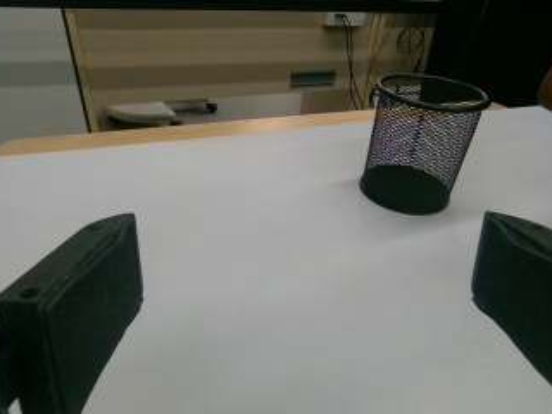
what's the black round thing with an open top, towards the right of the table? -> an empty mesh pen holder
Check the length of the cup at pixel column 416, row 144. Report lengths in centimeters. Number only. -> 12.3
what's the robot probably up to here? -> It looks like the open gripper is facing a pen holder on a table, maybe about to reach for it.
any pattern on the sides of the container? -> Yes, its sides are a fine see-through mesh.
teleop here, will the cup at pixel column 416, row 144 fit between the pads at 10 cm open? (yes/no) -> yes
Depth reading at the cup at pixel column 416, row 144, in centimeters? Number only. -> 29.5
